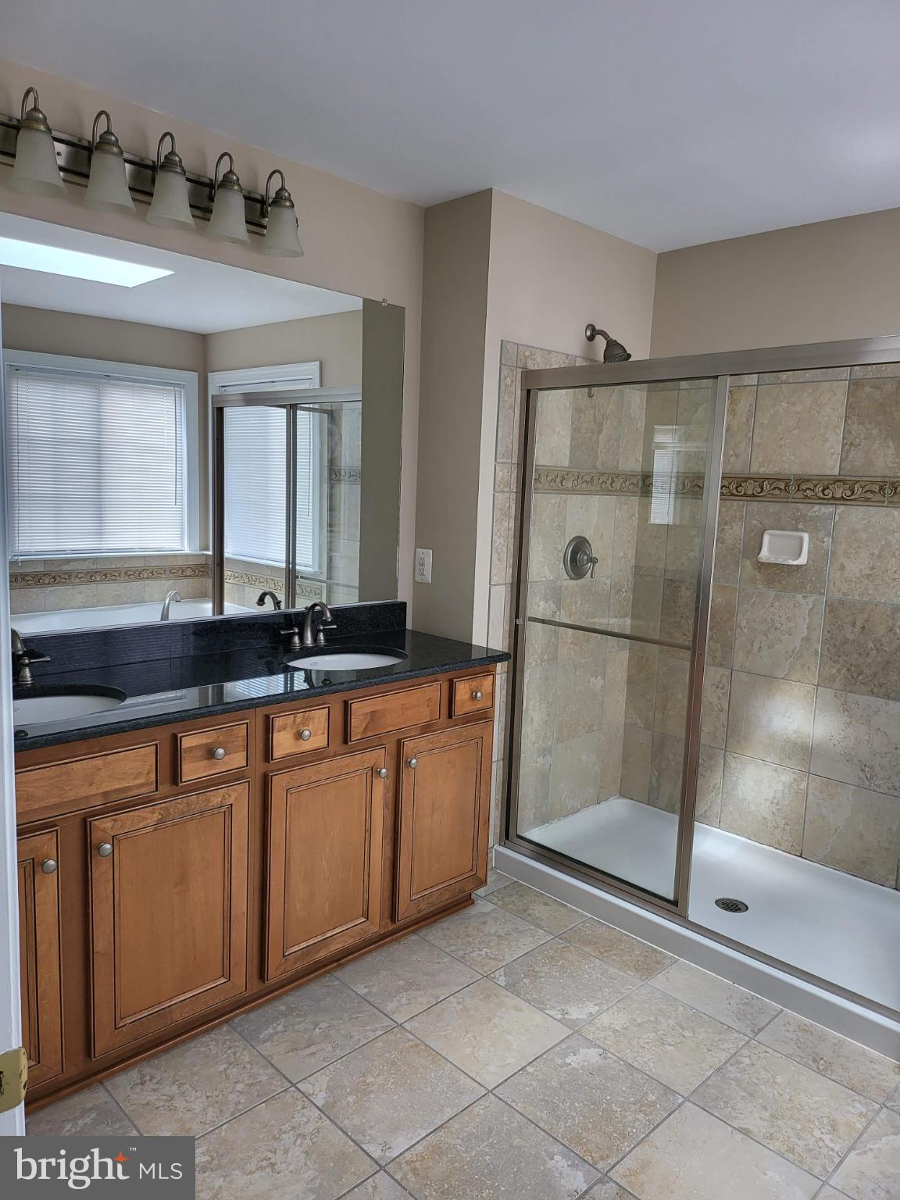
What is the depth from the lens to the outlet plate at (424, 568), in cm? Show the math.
Edges: (424, 548), (422, 584)
True span parallel to the image plane ≈ 13.1 cm
Span in the image = √((424 − 422)² + (584 − 548)²) = 36 px
Focal length ≈ 830 px
Distance from the camera = focal length × true span ÷ span in the image = 830 × 13.1 ÷ 36 = 302.0 cm
